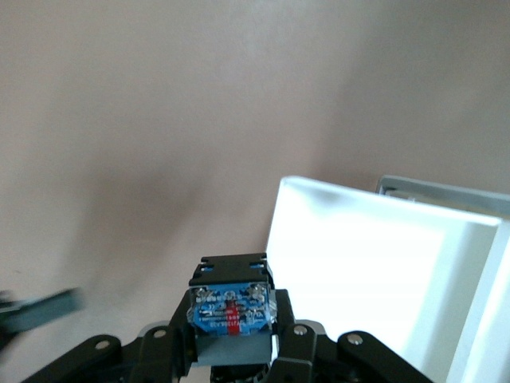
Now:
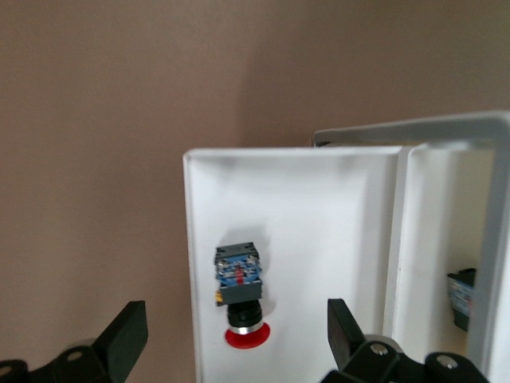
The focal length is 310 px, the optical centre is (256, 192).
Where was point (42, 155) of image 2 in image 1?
[128, 140]
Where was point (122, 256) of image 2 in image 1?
[174, 249]
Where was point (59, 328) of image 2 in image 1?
[99, 302]
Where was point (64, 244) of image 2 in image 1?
[125, 225]
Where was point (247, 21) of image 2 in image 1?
[344, 57]
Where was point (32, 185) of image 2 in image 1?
[112, 165]
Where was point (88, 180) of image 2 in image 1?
[163, 172]
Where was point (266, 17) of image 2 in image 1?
[363, 57]
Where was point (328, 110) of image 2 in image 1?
[402, 155]
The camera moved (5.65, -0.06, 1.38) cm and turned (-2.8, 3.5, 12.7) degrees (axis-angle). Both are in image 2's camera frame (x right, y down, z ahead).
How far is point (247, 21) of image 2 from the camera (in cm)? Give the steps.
Same point in image 1: (344, 57)
Lens distortion: small
Without the rotation = (344, 57) rotated by (2.8, -3.5, -12.7) degrees = (292, 26)
Shift in x = 292 − 247 = 45 px
Pixels from centre = 292 − 256 = 36 px
Depth = (focal length × move right − pixels from centre × move ahead) / shift = (310 × 5.65 − 36 × 1.38) / 45 = (1751.5 − 49.68) / 45 = 1701.82 / 45 = 37.8 cm
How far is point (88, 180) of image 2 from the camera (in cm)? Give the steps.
Same point in image 1: (163, 172)
Lens distortion: small
Without the rotation = (163, 172) rotated by (2.8, -3.5, -12.7) degrees = (138, 180)
Shift in x = 138 − 88 = 50 px
Pixels from centre = 138 − 256 = -118 px
Depth = (focal length × move right − pixels from centre × move ahead) / shift = (310 × 5.65 − (-118) × 1.38) / 50 = (1751.5 − (-162.84)) / 50 = 1914.34 / 50 = 38.3 cm
